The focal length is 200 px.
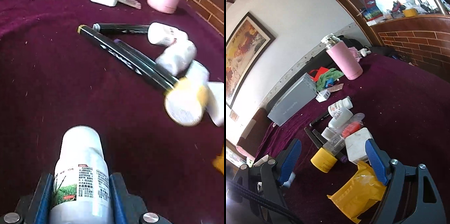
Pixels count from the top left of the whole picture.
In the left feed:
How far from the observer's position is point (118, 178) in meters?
0.108

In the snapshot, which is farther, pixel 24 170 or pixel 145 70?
pixel 145 70

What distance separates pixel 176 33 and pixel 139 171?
21.4 centimetres

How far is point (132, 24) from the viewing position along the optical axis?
0.286m

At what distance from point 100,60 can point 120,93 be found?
5.3 cm

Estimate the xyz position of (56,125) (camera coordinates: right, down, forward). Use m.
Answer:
(-0.046, 0.011, 0.164)

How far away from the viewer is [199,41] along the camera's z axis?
1.154ft

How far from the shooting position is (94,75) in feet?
0.696

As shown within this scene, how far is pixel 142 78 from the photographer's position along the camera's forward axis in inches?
9.04

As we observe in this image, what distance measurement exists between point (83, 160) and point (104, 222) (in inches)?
1.43

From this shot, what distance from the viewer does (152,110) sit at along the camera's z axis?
20.5 cm

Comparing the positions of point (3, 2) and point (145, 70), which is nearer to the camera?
point (145, 70)

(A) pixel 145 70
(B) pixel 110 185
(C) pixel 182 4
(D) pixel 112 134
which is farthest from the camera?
(C) pixel 182 4

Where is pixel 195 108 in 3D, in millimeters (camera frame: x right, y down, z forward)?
(80, -5, 181)

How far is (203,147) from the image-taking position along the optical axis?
0.639ft

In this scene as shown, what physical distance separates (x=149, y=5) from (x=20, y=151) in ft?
1.306

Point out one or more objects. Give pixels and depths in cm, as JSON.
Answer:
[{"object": "white bottle", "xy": [81, 155], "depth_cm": 11.0}]

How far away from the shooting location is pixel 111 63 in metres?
0.231
